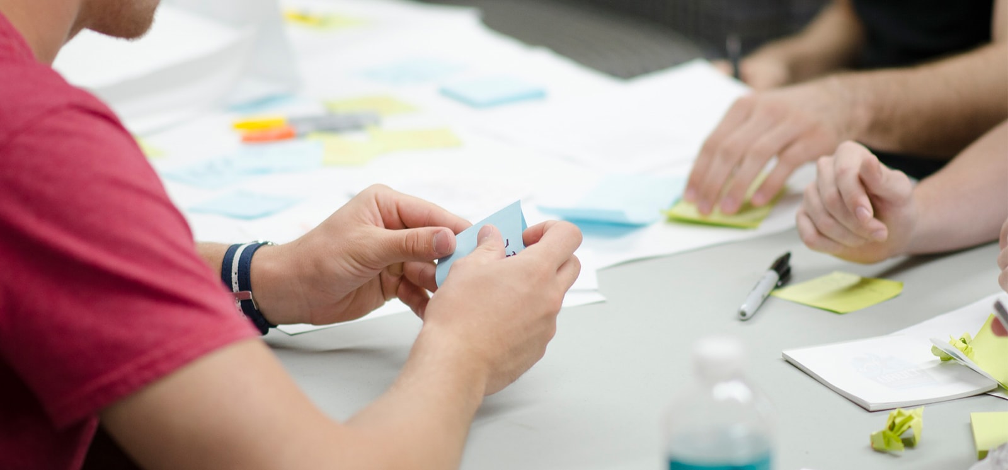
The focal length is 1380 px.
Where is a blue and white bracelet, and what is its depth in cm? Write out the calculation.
Location: (244, 280)
Opposite edges: (235, 244), (259, 332)
Apparent span = sqrt((259 - 235)**2 + (332 - 244)**2) = 91 px
Real span ~ 7.0 cm
Distance from the camera = focal length * real span / apparent span = 1380 * 7.0 / 91 = 106.2 cm
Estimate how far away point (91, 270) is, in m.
0.770
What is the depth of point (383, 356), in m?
1.036
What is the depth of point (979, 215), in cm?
115.5
